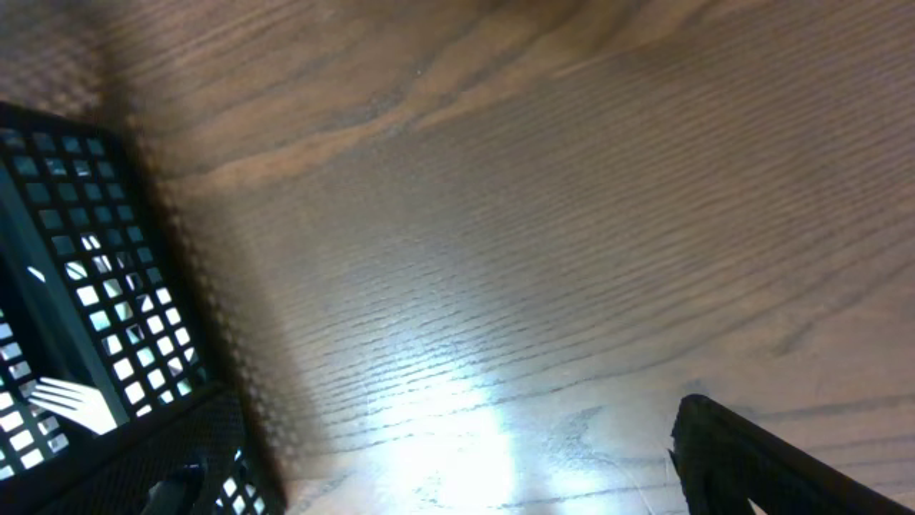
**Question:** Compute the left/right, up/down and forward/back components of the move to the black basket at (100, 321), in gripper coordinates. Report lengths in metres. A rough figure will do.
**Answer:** 0.16 metres left, 0.04 metres down, 0.10 metres forward

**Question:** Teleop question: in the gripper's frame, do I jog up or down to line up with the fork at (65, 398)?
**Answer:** down

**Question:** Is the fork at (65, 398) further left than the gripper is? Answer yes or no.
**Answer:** yes

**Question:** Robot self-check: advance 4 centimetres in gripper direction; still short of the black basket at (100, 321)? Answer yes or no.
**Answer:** yes

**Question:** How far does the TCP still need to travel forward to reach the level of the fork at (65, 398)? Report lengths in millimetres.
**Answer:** 139 millimetres

